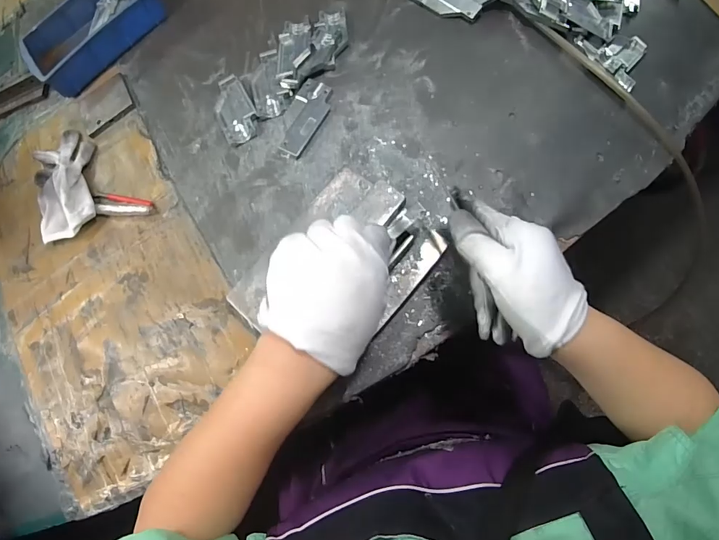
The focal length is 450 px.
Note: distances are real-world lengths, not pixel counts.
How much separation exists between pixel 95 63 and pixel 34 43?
0.124 m

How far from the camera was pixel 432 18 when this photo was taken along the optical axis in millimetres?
458

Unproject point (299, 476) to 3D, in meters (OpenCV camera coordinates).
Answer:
(-0.062, 0.246, 0.489)

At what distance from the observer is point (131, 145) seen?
45.3 centimetres

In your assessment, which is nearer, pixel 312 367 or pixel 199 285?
pixel 312 367

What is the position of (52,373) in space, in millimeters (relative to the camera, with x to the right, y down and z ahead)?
(-335, 123, 401)

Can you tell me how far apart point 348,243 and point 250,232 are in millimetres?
163

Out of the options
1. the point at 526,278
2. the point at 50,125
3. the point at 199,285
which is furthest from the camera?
the point at 50,125

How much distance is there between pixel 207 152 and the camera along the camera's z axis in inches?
17.58

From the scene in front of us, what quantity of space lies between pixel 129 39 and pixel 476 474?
2.038 feet

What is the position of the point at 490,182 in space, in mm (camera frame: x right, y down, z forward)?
(130, -82, 416)

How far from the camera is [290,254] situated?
0.970 feet

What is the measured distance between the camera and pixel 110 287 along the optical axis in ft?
1.374

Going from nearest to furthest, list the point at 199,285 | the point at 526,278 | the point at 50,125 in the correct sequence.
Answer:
the point at 526,278
the point at 199,285
the point at 50,125

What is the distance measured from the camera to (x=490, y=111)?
43.4cm

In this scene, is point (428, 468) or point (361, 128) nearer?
point (428, 468)

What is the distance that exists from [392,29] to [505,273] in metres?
0.331

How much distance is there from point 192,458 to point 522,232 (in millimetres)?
273

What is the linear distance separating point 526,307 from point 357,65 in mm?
323

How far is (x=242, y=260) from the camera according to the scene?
16.32 inches

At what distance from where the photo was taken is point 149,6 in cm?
46.4

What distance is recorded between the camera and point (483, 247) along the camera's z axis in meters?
0.299
